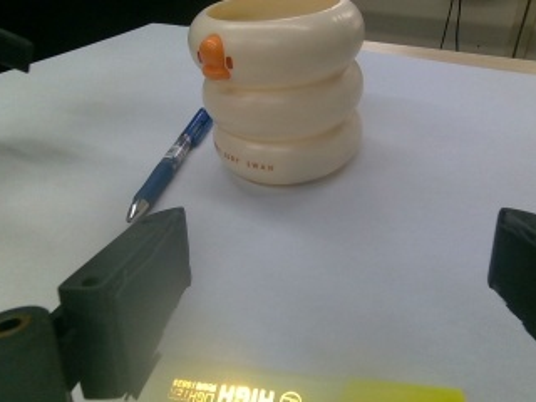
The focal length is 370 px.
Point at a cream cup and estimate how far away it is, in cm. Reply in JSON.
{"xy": [265, 44], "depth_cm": 17.6}
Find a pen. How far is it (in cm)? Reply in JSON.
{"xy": [195, 133], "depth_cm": 28.7}
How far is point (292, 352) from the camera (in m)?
0.149
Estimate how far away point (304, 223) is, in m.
0.208
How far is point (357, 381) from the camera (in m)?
0.133
